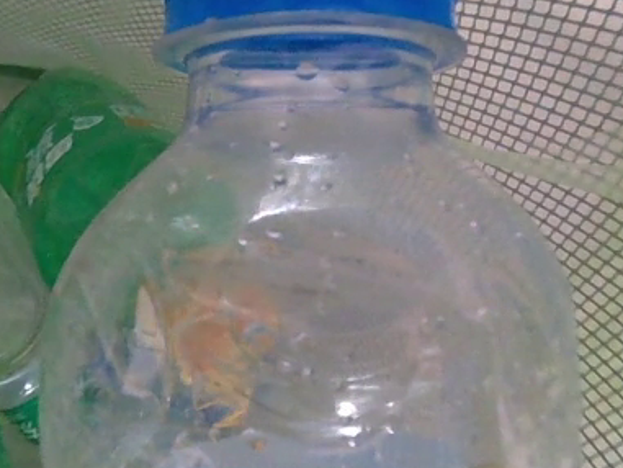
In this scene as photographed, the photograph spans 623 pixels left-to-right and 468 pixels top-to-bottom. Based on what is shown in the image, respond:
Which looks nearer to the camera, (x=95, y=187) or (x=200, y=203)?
(x=200, y=203)

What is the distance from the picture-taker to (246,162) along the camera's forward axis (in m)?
0.076

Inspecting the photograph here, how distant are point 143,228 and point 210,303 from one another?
1.3cm

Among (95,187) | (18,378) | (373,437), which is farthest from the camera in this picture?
(18,378)

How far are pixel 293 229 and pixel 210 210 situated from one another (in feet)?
0.033

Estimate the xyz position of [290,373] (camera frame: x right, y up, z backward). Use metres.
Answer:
(-0.002, -0.014, -0.066)

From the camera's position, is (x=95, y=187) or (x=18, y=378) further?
(x=18, y=378)

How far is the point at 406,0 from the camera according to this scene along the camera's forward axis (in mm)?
77

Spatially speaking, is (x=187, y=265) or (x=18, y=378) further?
(x=18, y=378)

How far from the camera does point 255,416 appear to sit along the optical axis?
0.209 feet

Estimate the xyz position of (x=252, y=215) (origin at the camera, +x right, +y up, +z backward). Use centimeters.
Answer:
(-0.7, 0.2, -7.3)

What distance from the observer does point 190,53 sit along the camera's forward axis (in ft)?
0.259

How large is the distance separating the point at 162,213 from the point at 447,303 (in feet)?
0.112

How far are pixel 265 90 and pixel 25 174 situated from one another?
0.153 metres

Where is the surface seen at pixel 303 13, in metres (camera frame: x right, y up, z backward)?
(-0.001, 0.025, -0.074)

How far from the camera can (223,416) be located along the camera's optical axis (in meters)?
0.064

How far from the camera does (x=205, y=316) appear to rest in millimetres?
68

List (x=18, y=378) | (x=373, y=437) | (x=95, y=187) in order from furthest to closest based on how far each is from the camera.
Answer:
1. (x=18, y=378)
2. (x=95, y=187)
3. (x=373, y=437)

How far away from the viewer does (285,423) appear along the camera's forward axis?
0.063 metres

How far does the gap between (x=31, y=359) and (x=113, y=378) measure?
174 millimetres

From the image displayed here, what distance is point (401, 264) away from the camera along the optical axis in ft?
0.234

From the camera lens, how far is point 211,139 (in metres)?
0.079
